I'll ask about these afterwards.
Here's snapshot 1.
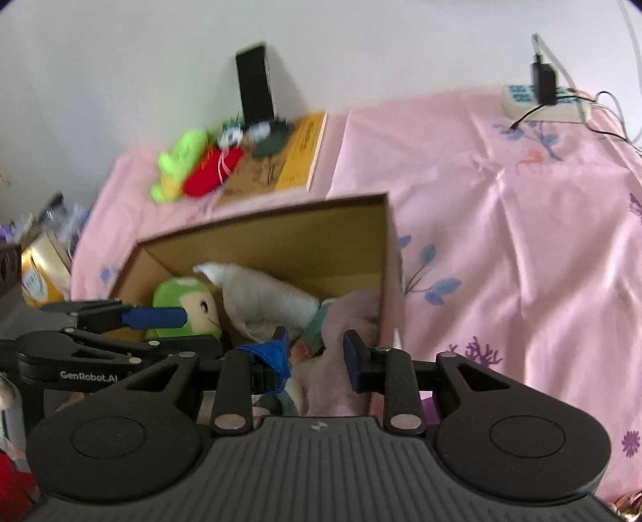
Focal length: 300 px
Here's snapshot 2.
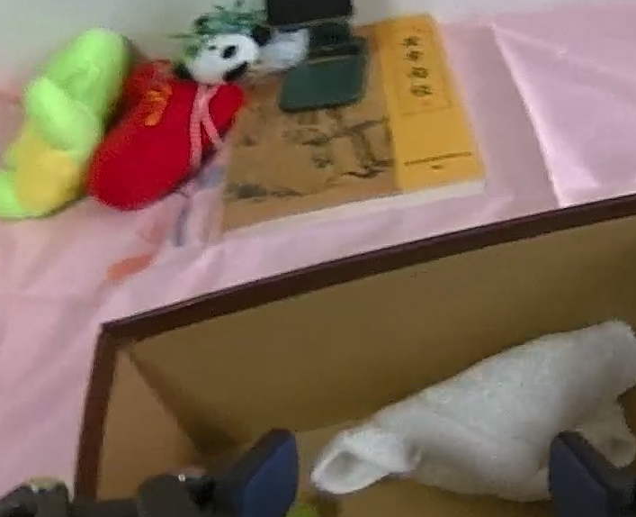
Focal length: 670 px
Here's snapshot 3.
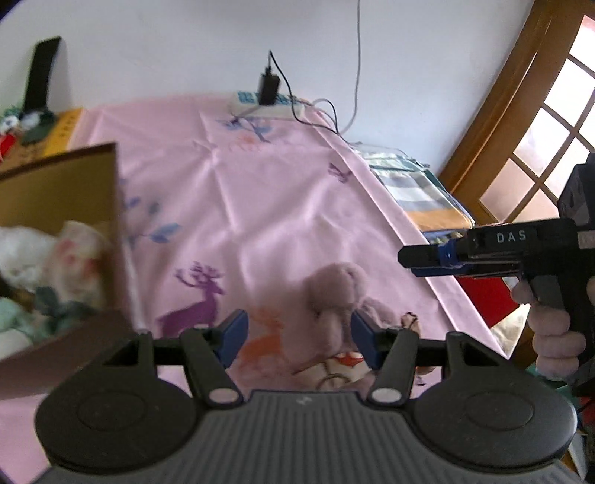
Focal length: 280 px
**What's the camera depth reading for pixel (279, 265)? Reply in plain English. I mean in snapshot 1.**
The depth is 0.340 m.

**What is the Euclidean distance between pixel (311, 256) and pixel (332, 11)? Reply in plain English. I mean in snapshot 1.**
Roughly 0.442 m in a straight line.

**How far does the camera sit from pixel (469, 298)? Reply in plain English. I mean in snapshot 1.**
Maybe 0.260 m.

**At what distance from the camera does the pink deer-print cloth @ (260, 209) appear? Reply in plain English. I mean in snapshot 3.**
About 0.371 m.

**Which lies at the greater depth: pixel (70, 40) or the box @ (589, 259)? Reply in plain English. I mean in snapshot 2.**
The more distant is pixel (70, 40).

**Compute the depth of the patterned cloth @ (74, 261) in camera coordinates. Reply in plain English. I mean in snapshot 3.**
0.160 m.

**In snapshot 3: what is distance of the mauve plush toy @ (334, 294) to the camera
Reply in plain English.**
That's 0.262 m.

